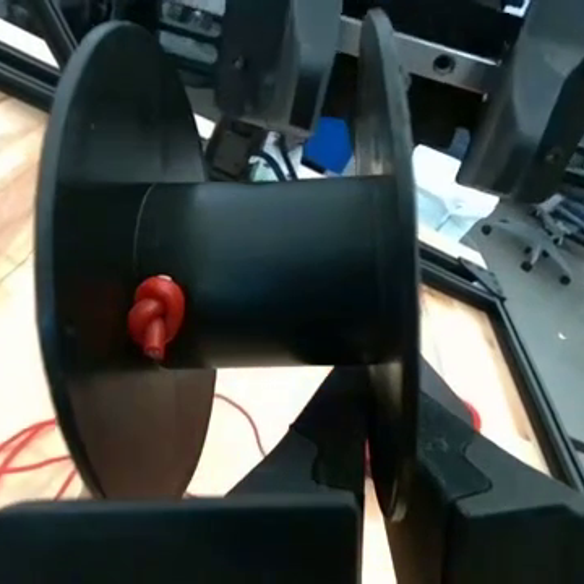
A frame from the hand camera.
TCP delta to the black reel at (226, 276) (centimetres; count right and down and forward as positive): (-3, -3, -1)
